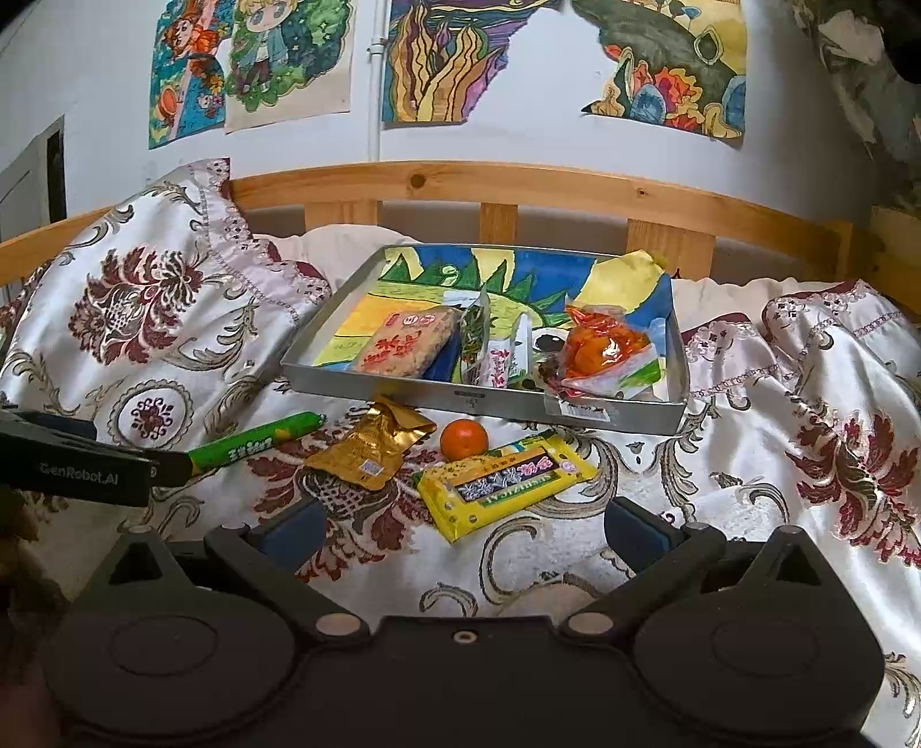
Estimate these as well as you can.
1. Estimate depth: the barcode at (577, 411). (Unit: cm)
27.2
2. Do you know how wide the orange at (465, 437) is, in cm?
3.4
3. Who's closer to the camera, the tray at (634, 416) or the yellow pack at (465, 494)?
yellow pack
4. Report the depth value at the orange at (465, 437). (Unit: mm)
296
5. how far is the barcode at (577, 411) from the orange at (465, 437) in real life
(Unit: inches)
3.1
